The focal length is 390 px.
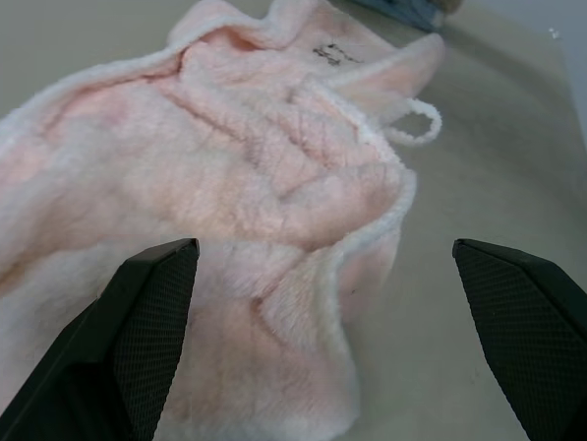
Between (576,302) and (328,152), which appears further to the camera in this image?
(328,152)

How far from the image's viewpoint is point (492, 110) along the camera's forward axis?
36.1cm

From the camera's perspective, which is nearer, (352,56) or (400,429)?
(400,429)

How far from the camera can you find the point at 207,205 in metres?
0.181

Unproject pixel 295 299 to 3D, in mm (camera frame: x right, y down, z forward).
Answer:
(1, 27, 132)

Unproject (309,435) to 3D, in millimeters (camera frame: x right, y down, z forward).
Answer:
(5, 74, 132)

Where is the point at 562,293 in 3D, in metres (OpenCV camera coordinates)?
(0.048, 0.013, 0.069)

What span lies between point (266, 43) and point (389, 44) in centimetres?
14.1

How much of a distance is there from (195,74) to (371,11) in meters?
0.312

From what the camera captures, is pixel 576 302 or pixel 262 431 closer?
pixel 576 302

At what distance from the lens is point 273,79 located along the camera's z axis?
0.278 meters

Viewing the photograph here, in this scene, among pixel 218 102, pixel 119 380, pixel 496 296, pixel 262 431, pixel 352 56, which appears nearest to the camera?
pixel 119 380

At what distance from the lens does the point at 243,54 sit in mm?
281

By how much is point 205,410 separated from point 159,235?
0.073 metres

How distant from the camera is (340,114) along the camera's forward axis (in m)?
0.239

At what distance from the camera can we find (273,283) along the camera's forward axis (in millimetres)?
141

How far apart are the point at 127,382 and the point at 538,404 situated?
0.073 metres

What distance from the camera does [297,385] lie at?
0.141 m

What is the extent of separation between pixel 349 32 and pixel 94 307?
38.2 cm

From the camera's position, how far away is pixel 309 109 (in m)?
0.239

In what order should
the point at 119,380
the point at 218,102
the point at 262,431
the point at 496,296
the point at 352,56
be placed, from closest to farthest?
the point at 119,380
the point at 496,296
the point at 262,431
the point at 218,102
the point at 352,56

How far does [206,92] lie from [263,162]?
0.058 meters

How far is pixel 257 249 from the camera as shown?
146 mm
